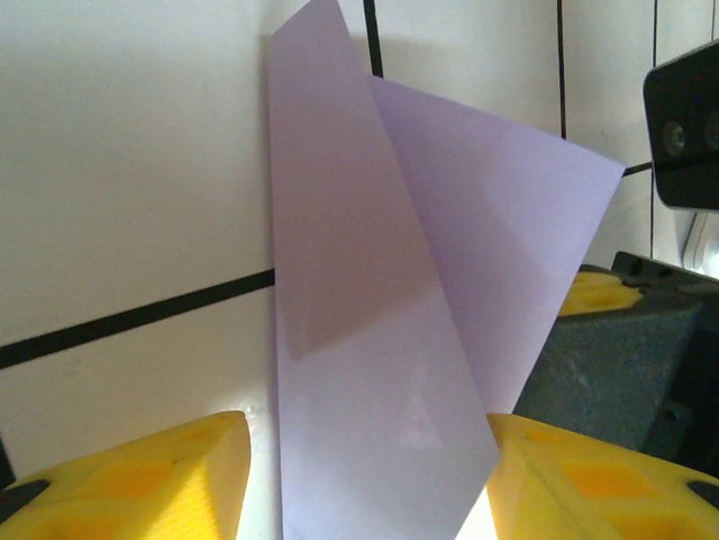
Depth aside, aligning with the paper seen at [388, 450] needs a move of 0.5 cm right and 0.4 cm down.
